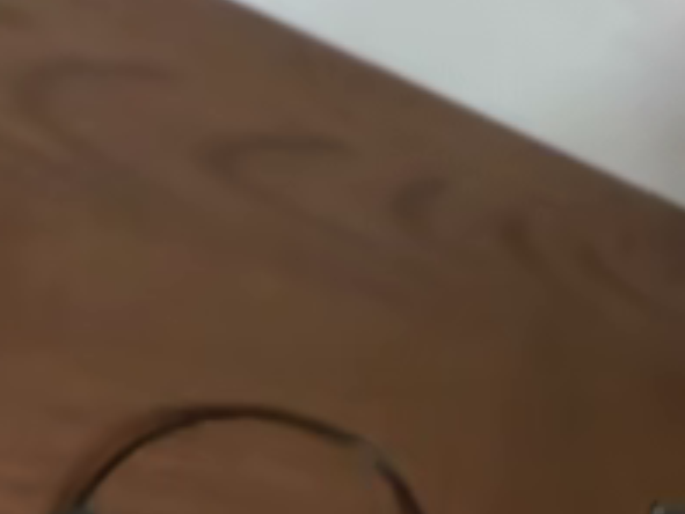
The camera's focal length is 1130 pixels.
### How much extra depth does pixel column 585, row 5 have over pixel column 227, row 307? A rough figure will do.
By about 3 inches.

### What's the distance from my viewpoint to pixel column 401, row 130? A rough figure will do.
Maybe 28 inches.

### Pixel column 631, row 171 is how far from the camera? A rough figure will do.
About 33 inches from the camera.

### What distance separates pixel column 370, row 95 from the camera? A rough figure will do.
Around 27 inches.

### What's the camera's distance to pixel column 578, row 369? A rough figure will do.
The depth is 29 inches.

### If I'm looking through this camera, how far away is pixel column 565, row 251? A rough figure will do.
About 30 inches.

